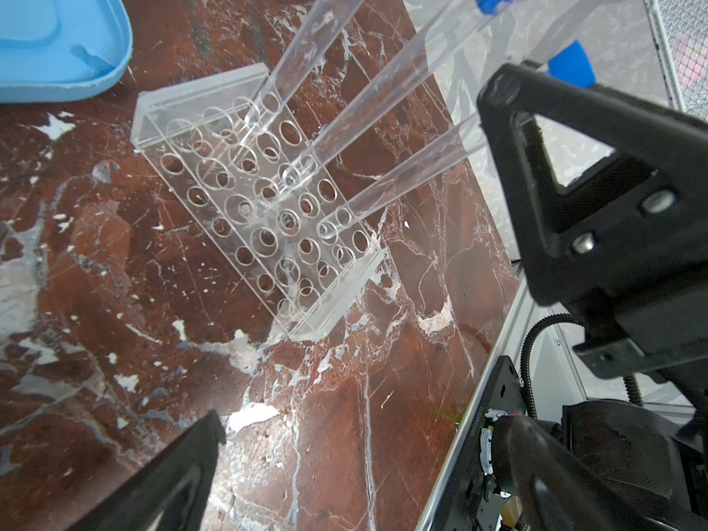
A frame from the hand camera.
<question>Depth to the spot at column 530, row 394, please.
1: 353 millimetres
2: 161 millimetres
3: 109 millimetres
4: 238 millimetres</question>
<answer>1</answer>
<question>Does the camera see the spot at column 361, row 306 at a greater distance than the spot at column 44, row 171?
1: Yes
2: No</question>
<answer>1</answer>
<question>Taking the spot at column 130, row 380 as the closer one, how much farther is the spot at column 615, row 464?
1: 116 millimetres
2: 60 millimetres</question>
<answer>2</answer>
